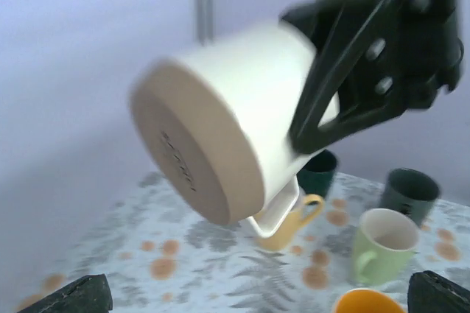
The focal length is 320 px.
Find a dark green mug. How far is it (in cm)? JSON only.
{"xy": [420, 191], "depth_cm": 57.6}
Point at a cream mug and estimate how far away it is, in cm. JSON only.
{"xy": [214, 99], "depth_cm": 12.8}
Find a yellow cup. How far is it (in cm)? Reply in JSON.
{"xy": [296, 217], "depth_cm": 50.4}
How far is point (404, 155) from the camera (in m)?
0.70
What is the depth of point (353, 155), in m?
0.74
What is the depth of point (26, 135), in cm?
39.9
